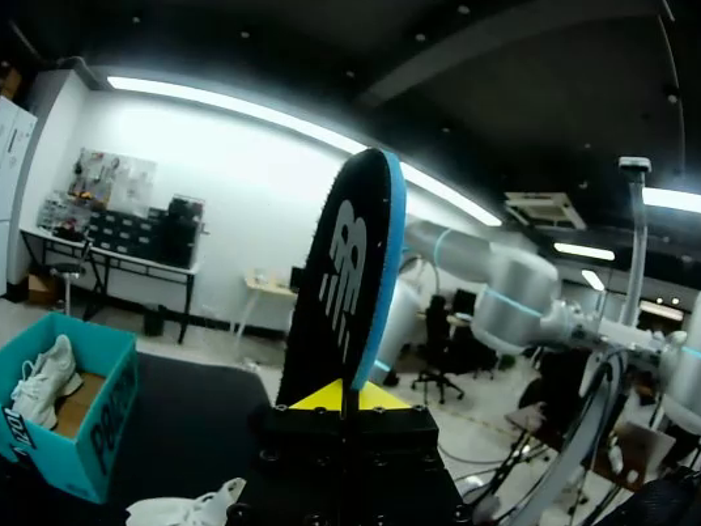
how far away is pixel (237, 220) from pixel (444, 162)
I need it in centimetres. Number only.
288
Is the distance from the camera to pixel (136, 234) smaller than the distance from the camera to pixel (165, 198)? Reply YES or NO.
YES.
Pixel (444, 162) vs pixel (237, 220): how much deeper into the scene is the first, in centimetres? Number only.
86
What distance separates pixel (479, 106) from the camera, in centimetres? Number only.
254
